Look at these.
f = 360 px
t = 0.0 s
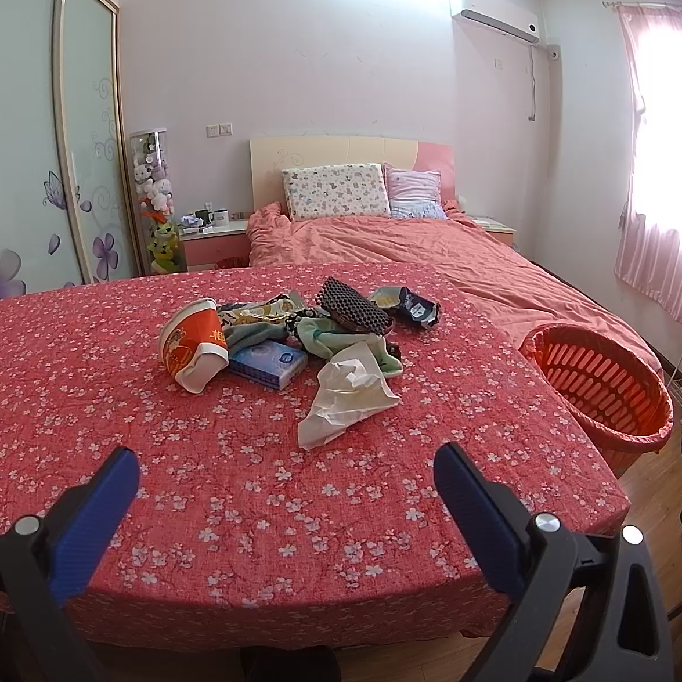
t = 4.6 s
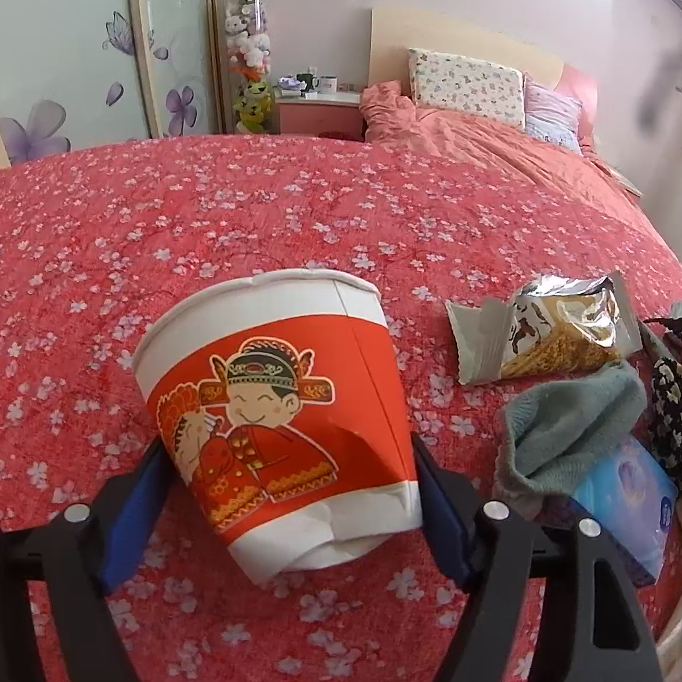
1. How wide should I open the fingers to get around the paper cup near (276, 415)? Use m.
0.068 m
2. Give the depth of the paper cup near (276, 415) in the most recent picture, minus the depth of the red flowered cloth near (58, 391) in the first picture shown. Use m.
-0.271 m
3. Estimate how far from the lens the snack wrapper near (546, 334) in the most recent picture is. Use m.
0.133 m
